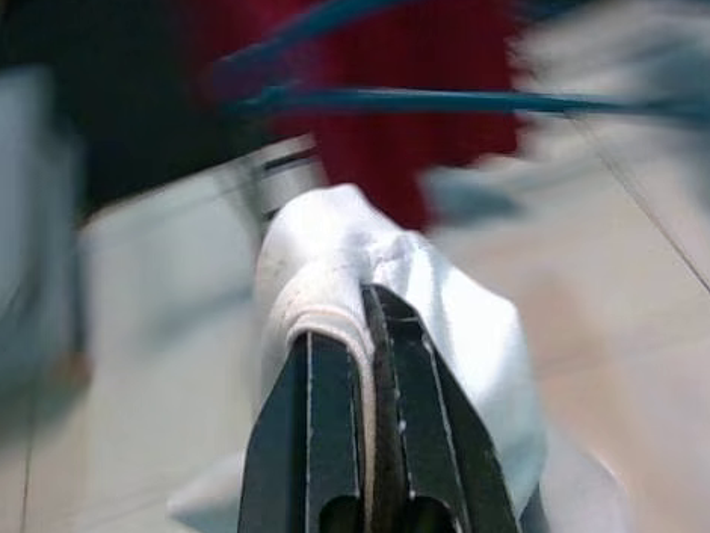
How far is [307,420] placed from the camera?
0.244ft

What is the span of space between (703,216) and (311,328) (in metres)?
0.967

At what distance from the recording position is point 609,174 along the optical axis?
38.15 inches

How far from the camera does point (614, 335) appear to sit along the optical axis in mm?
858

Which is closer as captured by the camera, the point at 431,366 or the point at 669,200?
the point at 431,366

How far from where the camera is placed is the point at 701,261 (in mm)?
880

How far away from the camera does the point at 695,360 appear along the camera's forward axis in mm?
830

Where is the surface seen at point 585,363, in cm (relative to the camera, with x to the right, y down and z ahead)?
(30.5, 12.8, 84.7)

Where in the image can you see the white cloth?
[431,323]

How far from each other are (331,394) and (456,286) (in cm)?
6.4

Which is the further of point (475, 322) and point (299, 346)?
point (475, 322)

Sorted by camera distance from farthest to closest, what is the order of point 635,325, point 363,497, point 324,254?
1. point 635,325
2. point 324,254
3. point 363,497

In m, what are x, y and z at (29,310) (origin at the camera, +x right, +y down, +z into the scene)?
(-0.473, 0.064, 0.858)

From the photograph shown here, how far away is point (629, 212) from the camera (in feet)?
3.057

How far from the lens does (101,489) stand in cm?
86.4

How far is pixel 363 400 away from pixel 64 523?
0.940 meters

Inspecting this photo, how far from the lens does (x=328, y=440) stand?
7.2cm
